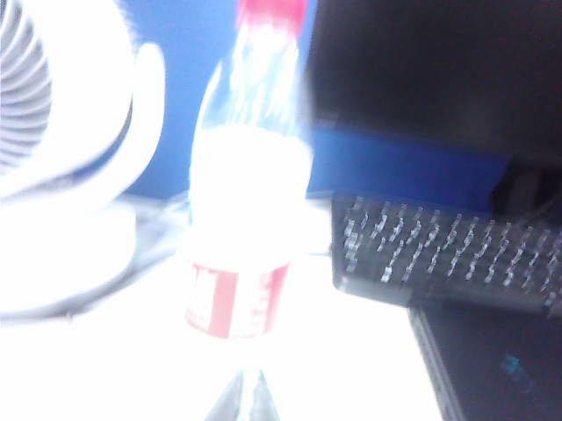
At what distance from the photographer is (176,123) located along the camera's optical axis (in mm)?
524

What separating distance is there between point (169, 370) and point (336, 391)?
0.105 meters

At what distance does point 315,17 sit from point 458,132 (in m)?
0.182

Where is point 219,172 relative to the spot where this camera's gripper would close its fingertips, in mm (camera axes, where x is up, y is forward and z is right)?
(57, 98, -24)

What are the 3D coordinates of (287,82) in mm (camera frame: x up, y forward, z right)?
(63, 193, 0)

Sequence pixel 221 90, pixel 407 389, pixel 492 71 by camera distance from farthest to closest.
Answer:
pixel 492 71 > pixel 407 389 > pixel 221 90

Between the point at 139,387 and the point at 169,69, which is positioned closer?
the point at 139,387

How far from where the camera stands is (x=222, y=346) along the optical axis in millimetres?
227

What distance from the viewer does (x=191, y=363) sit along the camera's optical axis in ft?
0.784

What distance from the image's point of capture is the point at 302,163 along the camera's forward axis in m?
0.207

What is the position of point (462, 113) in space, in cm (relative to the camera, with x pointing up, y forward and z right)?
(9.8, 39.9, 17.3)

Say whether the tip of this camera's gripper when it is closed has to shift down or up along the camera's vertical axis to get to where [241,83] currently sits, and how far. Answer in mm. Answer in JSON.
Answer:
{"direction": "up", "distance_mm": 98}

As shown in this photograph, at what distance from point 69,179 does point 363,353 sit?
303 mm

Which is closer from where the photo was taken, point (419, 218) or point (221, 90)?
point (221, 90)

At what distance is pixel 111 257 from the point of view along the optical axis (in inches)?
14.10

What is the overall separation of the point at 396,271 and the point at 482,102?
0.189 meters

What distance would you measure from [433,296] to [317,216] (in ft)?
0.658

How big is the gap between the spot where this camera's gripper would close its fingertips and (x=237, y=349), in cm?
14.2

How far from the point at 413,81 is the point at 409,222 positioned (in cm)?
14.5

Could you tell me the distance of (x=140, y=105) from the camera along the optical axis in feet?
1.210

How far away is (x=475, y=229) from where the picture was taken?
0.437m

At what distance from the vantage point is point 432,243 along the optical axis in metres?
0.405

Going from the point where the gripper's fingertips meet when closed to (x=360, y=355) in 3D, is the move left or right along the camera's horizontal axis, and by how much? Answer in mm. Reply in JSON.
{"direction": "right", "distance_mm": 61}

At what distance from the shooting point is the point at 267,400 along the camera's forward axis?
0.082 meters

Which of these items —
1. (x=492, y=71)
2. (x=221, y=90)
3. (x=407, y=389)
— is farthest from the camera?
(x=492, y=71)

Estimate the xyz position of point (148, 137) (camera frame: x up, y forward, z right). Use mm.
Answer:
(72, 387, -135)

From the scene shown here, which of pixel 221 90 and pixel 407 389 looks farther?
pixel 407 389
